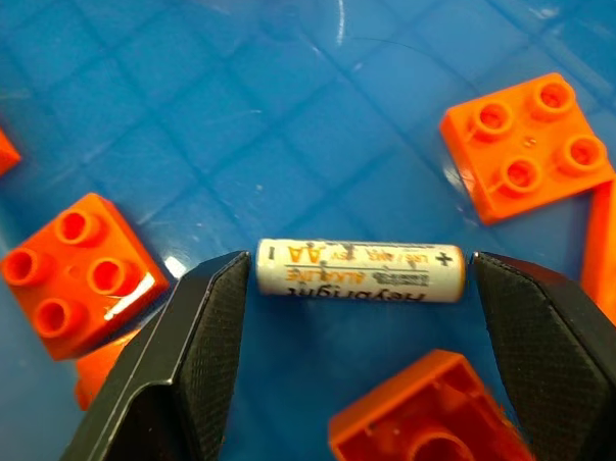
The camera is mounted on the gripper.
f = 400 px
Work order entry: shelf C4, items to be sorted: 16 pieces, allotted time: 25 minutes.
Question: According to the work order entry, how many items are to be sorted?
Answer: The work order entry specifies 16 pieces to be sorted.

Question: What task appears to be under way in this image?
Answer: Grasping an AA battery

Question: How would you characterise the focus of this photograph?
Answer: Slightly soft, with blurred areas

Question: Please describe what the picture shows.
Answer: A pale AA battery lies between two dark gripper fingers on a blue surface with a grid pattern, surrounded by several orange toy bricks.

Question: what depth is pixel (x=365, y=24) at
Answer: 0.133 m

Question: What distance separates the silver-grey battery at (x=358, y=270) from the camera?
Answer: 0.099 m

